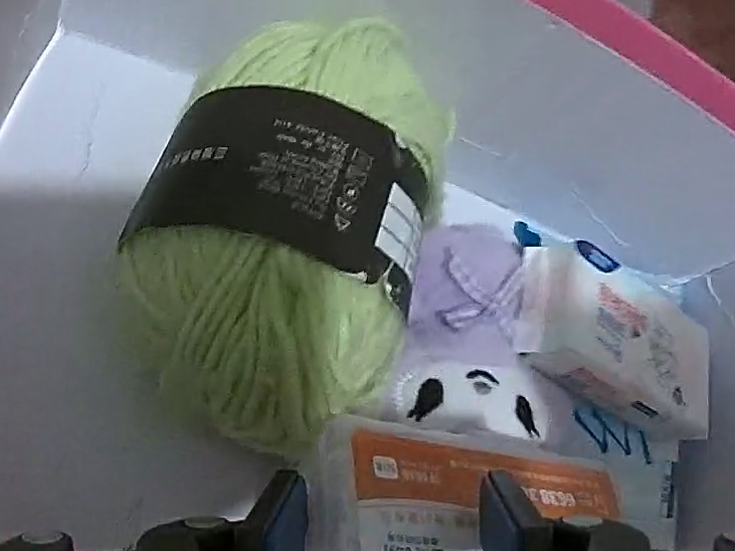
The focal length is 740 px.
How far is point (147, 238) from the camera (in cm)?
16.7
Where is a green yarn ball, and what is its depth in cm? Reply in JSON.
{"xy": [271, 320], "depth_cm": 16.1}
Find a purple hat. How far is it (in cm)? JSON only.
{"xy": [469, 393], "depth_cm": 20.7}
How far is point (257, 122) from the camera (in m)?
0.170
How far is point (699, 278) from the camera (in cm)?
29.9
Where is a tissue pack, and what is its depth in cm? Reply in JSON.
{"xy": [618, 342], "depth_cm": 22.8}
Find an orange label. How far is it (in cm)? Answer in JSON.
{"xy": [429, 541], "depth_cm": 14.7}
